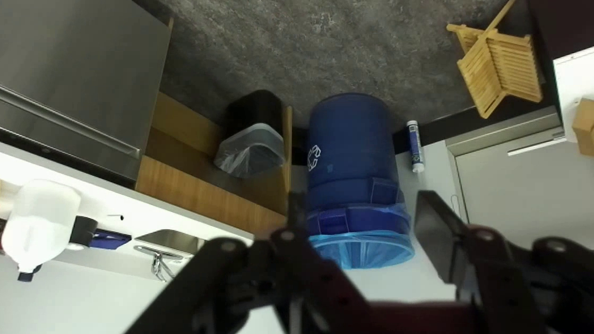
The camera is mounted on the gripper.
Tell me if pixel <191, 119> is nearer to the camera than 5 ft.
nope
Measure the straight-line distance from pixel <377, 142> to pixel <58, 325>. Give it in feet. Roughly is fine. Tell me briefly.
Somewhere around 6 ft.
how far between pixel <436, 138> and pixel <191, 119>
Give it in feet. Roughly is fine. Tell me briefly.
5 ft
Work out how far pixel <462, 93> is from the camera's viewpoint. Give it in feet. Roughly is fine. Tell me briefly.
About 7 ft.
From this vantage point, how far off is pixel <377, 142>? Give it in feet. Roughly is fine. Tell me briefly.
It's about 7 ft away.
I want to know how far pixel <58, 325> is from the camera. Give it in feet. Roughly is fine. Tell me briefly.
Estimated at 5 ft.
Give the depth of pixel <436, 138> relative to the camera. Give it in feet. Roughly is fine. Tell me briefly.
Roughly 8 ft from the viewpoint.
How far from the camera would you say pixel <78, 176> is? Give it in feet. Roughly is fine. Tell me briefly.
About 4 ft from the camera.
